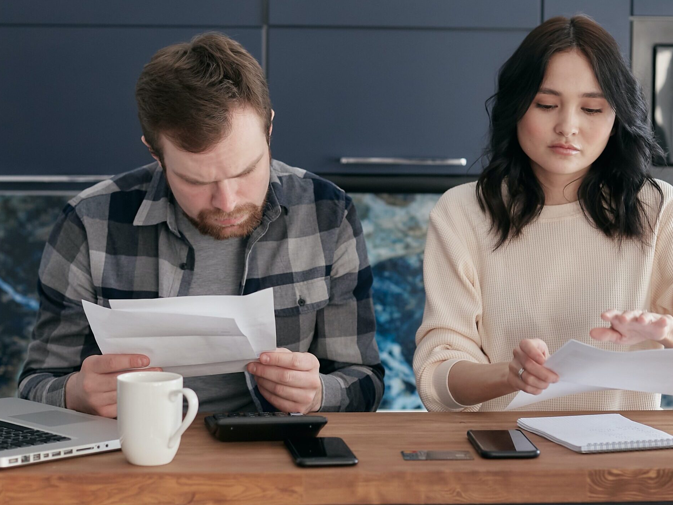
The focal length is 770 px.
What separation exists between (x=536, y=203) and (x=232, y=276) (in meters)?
0.59

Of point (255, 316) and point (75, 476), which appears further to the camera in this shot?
point (255, 316)

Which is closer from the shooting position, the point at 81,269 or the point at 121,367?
the point at 121,367

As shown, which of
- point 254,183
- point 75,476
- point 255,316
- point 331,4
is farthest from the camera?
point 331,4

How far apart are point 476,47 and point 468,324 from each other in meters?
0.96

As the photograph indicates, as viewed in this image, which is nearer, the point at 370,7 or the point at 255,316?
the point at 255,316

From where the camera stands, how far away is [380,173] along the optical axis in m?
2.08

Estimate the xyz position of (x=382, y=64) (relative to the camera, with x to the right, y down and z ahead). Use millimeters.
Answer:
(124, -505, 2051)

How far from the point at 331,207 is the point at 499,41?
0.85 metres

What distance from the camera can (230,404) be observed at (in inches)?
57.0

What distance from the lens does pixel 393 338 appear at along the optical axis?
2457 mm

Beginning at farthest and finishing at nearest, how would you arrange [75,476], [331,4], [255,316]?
1. [331,4]
2. [255,316]
3. [75,476]

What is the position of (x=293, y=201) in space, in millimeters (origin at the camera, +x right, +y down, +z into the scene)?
(-83, -100, 1490)

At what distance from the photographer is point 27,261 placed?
7.98 feet

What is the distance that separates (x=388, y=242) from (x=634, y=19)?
956 mm

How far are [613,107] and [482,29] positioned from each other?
31.3 inches

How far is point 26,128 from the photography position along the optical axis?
2.07m

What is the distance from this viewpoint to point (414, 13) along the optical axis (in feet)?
6.68

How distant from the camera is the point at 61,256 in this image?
1433mm

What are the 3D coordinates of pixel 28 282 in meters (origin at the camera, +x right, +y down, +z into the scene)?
(-0.96, 0.09, 2.44)

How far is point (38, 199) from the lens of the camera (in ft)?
7.98

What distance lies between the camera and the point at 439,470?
0.86 m

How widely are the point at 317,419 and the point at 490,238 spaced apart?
0.60 metres
